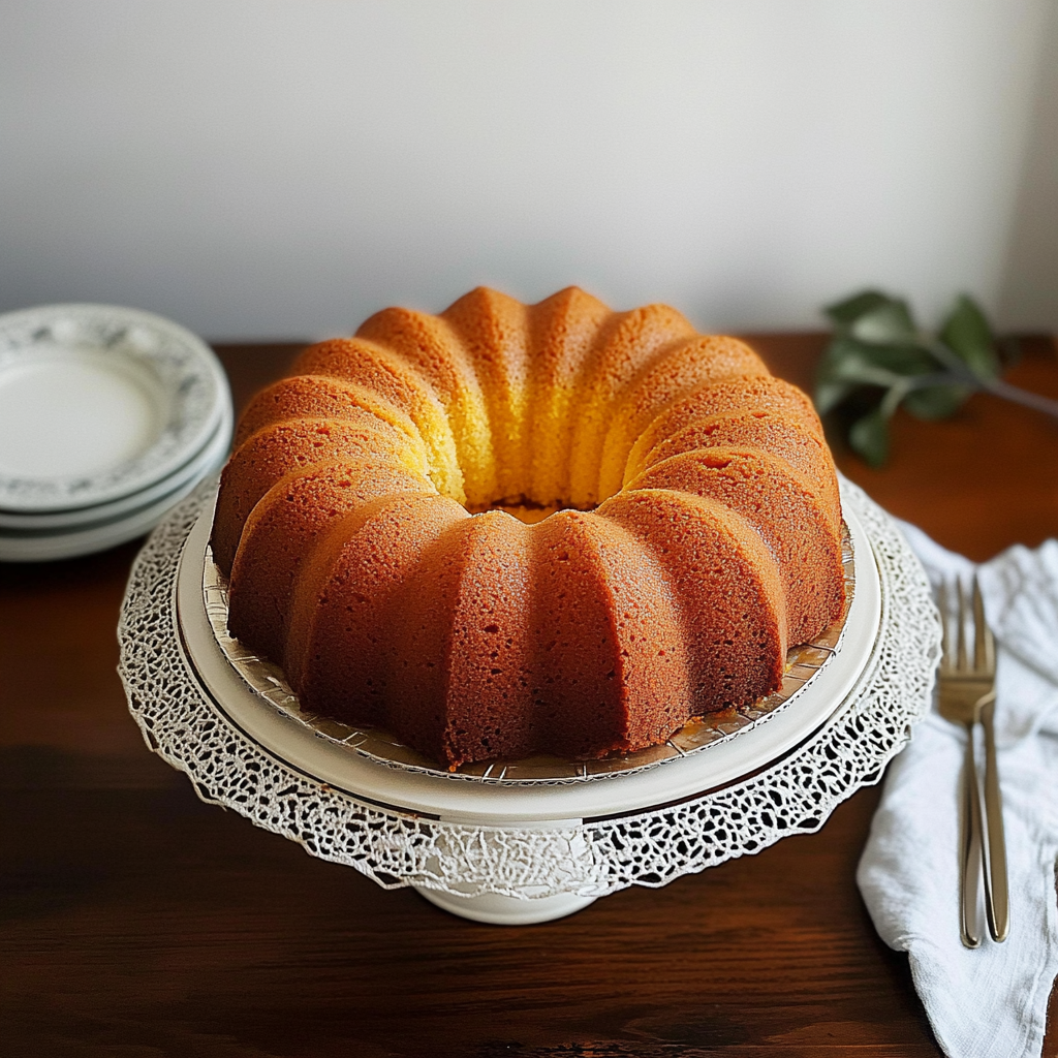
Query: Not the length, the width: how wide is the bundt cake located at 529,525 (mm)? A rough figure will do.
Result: 240 mm
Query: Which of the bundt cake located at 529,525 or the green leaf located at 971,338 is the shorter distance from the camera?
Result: The bundt cake
